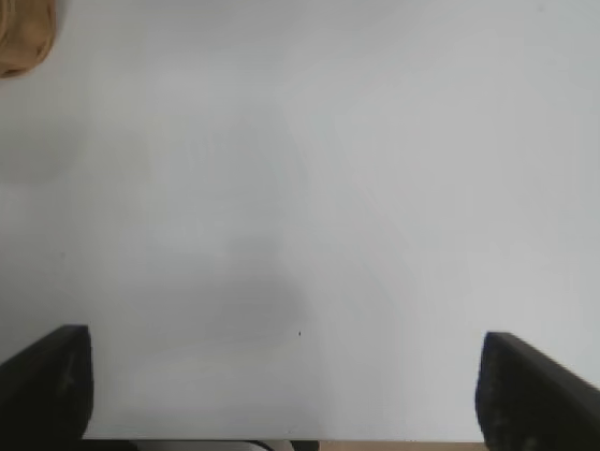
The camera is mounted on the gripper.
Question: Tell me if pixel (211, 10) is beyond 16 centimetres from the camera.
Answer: yes

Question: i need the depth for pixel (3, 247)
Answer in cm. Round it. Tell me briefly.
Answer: 27 centimetres or so.

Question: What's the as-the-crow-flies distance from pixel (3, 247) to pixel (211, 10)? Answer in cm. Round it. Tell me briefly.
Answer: My estimate is 15 centimetres.

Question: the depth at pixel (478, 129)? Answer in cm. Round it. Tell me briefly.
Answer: I'd estimate 28 centimetres.

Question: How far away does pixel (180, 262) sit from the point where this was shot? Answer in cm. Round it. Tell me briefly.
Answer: The depth is 27 centimetres.

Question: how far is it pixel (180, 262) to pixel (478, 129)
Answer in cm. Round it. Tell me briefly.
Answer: 16 centimetres

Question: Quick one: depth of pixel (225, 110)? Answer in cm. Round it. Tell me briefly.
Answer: 27 centimetres.

